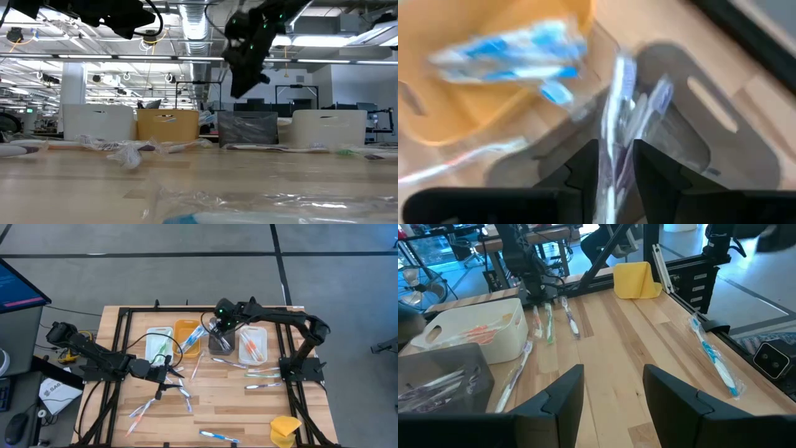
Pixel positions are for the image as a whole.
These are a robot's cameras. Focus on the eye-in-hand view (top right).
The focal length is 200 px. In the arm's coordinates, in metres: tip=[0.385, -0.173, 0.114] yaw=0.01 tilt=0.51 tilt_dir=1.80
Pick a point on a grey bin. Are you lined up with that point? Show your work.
Grey bin: pixel (722, 124)
Where the gripper would land: (619, 144)
Offset right in the image ≈ 0.112 m
Offset up in the image ≈ 0.021 m
Image right, in the arm's axes = (cos(yaw), sin(yaw)) = (cos(0.01), sin(0.01)) = (1.000, 0.010)
Image up, in the arm's axes = (-sin(yaw), cos(yaw)) = (-0.010, 1.000)
Move = offset right × image right + offset up × image up = 0.112 × (1.000, 0.010) + 0.021 × (-0.010, 1.000) = (0.112, 0.022) m
Target = tip + move = (0.385, -0.173) + (0.112, 0.022) = (0.497, -0.151) m
Distance to move = √(0.112² + 0.022²) = 0.114 m
Lined up (within 0.02 m)? 0.114 ≥ 0.02, so no
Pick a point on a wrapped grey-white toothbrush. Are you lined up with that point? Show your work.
Wrapped grey-white toothbrush: pixel (615, 106)
Where the gripper would land: (619, 144)
Offset right in the image ≈ -0.002 m
Offset up in the image ≈ 0.031 m
Image right, in the arm's axes = (cos(yaw), sin(yaw)) = (cos(0.01), sin(0.01)) = (1.000, 0.010)
Image up, in the arm's axes = (-sin(yaw), cos(yaw)) = (-0.010, 1.000)
Move = offset right × image right + offset up × image up = -0.002 × (1.000, 0.010) + 0.031 × (-0.010, 1.000) = (-0.002, 0.031) m
Target = tip + move = (0.385, -0.173) + (-0.002, 0.031) = (0.383, -0.142) m
Distance to move = √((-0.002)² + 0.031²) = 0.031 m
Lined up (within 0.02 m)? 0.031 ≥ 0.02, so no
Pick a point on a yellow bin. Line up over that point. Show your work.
Yellow bin: pixel (466, 106)
Where the gripper would land: (619, 144)
Offset right in the image ≈ -0.189 m
Offset up in the image ≈ 0.046 m
Image right, in the arm's axes = (cos(yaw), sin(yaw)) = (cos(0.01), sin(0.01)) = (1.000, 0.010)
Image up, in the arm's axes = (-sin(yaw), cos(yaw)) = (-0.010, 1.000)
Move = offset right × image right + offset up × image up = -0.189 × (1.000, 0.010) + 0.046 × (-0.010, 1.000) = (-0.189, 0.044) m
Target = tip + move = (0.385, -0.173) + (-0.189, 0.044) = (0.196, -0.129) m
Distance to move = √((-0.189)² + 0.044²) = 0.194 m
Lined up before moving (within 0.02 m)? 0.194 ≥ 0.02, so no
